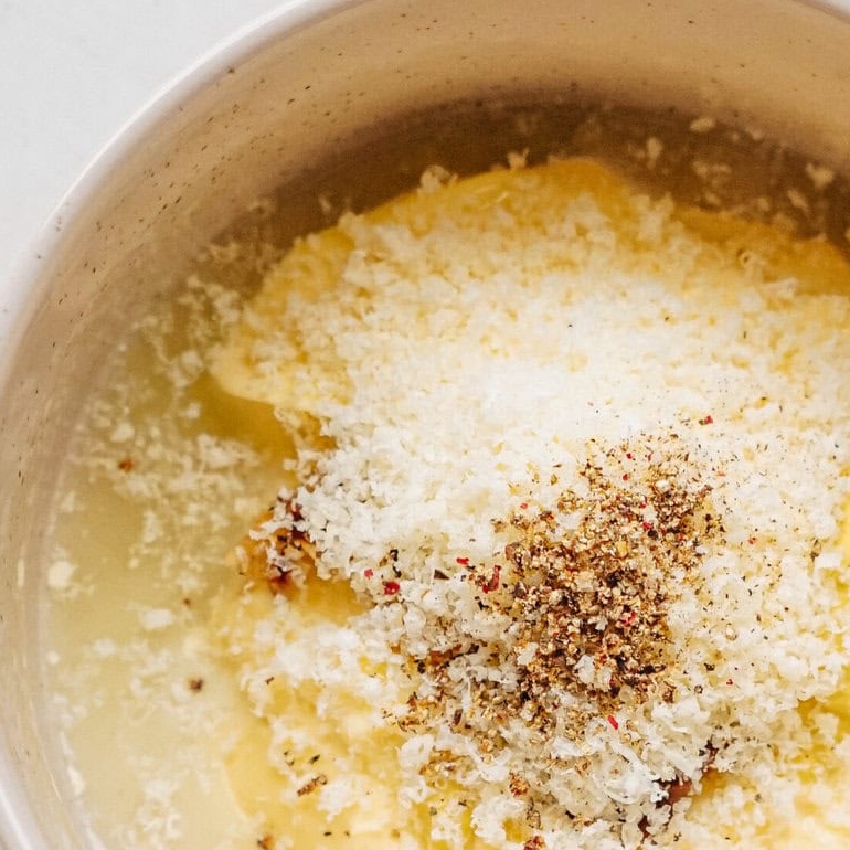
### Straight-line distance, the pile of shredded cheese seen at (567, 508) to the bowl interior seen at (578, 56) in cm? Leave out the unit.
6.0

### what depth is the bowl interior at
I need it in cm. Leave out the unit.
28.0

